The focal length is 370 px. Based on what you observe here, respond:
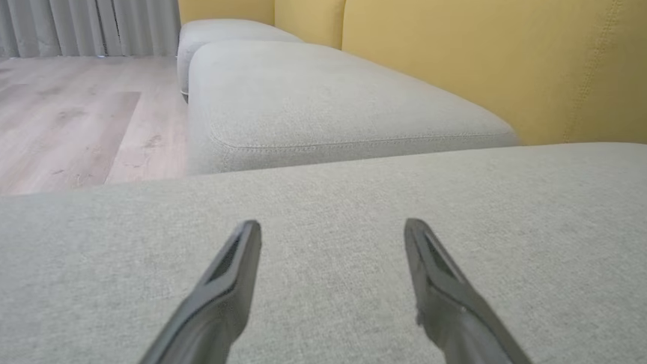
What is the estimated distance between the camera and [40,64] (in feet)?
8.584

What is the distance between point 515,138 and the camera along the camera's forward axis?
2.195 feet

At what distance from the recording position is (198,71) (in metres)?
0.970

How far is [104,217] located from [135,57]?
3.301 meters

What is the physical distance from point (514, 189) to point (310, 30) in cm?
172.6

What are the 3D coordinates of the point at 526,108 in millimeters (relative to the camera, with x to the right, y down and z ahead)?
(386, -140, 691)

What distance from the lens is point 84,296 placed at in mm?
168

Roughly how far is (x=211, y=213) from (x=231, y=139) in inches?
11.39

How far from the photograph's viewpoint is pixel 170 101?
1.905m

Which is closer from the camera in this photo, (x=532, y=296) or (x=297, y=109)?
(x=532, y=296)

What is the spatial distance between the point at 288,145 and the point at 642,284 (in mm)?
407

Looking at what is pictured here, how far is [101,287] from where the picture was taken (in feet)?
0.569

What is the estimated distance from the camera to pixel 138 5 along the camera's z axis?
3013mm

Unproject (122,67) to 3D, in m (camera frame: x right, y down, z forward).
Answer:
(-1.437, -0.822, 2.660)

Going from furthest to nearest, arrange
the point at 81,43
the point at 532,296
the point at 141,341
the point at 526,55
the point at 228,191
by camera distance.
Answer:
the point at 81,43 > the point at 526,55 > the point at 228,191 > the point at 532,296 > the point at 141,341

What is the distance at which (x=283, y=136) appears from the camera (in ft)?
1.710

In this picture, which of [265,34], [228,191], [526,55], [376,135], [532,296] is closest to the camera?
[532,296]

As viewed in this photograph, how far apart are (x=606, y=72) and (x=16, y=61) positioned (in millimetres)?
3527

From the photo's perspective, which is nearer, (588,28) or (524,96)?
(588,28)

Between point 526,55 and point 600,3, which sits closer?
point 600,3

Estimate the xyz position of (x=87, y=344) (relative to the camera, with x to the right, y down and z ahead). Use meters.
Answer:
(-0.095, 0.066, 0.144)

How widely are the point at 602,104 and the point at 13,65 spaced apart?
334.6 centimetres

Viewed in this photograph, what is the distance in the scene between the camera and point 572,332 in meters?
0.158
